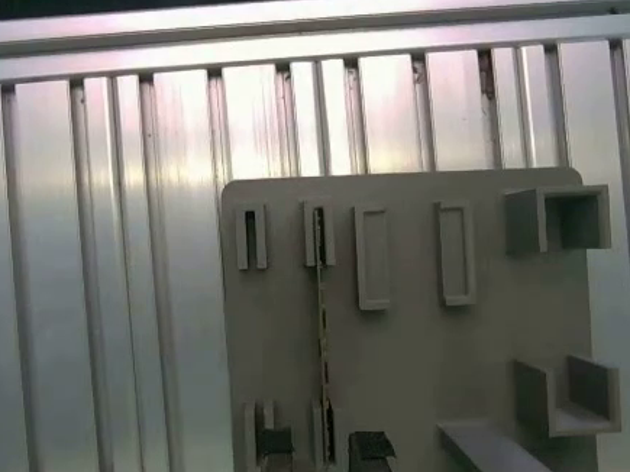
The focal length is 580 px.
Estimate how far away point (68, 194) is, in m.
0.328
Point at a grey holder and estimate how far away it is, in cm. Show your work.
Position in the image: (590, 410)
Endpoints: (514, 400), (618, 393)
Apparent span = √((618 - 514)² + (400 - 393)²) = 104 px
Actual span ≈ 5.2 cm
Distance from the camera = focal length × actual span / apparent span = 580 × 5.2 / 104 = 29.0 cm
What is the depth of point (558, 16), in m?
0.342
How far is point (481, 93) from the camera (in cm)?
34.1
